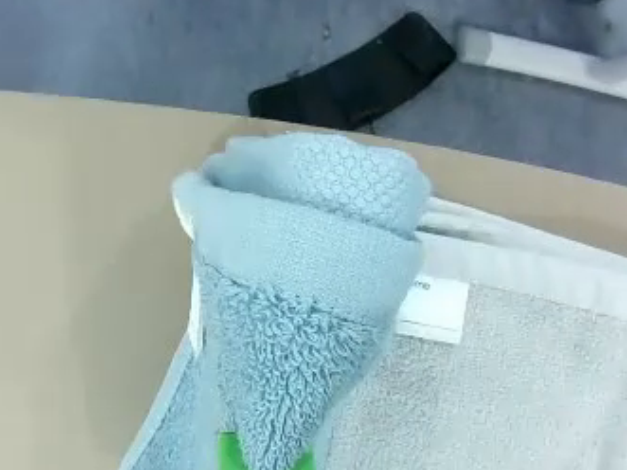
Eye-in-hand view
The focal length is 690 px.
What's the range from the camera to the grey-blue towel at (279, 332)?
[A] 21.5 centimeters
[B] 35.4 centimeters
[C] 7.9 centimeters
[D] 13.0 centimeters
D
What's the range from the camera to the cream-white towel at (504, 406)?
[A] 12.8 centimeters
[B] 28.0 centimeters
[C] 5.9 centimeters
B
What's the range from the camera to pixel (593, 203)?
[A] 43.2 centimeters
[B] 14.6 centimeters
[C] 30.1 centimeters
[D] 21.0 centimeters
C
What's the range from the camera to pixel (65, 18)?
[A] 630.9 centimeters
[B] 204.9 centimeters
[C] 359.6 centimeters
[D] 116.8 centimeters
D
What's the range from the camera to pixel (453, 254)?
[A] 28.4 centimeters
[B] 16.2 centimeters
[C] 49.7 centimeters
A
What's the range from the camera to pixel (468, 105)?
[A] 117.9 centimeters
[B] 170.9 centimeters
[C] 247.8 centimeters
A
